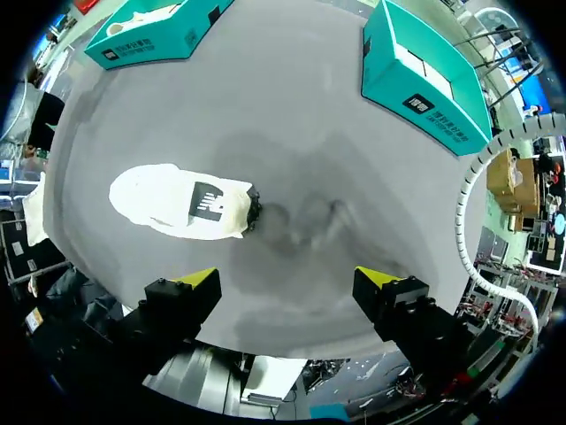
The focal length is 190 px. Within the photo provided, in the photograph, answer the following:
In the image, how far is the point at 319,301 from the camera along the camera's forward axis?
333 millimetres

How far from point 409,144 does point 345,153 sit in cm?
17.7

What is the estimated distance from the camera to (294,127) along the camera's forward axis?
32.1 centimetres

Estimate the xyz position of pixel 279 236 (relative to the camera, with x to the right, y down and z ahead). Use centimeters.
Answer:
(-1.4, 5.7, 32.2)

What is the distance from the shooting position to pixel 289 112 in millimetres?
319

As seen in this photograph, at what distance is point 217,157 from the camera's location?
308mm

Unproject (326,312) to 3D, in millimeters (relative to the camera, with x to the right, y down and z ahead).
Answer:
(82, 226, 335)

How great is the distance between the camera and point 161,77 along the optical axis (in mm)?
285

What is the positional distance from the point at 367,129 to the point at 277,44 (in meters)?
0.280

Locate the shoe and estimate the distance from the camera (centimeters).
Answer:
[180, 202], 22.4 centimeters

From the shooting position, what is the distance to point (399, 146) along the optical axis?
1.129 ft

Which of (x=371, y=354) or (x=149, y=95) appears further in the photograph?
(x=371, y=354)

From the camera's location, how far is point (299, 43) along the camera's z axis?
31.5cm

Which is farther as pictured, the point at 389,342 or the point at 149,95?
the point at 389,342

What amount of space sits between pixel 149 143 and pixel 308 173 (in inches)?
12.72

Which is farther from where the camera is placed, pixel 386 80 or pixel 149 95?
pixel 149 95

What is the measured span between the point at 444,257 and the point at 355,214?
33.6 cm

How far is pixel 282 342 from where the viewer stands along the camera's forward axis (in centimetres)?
32.7
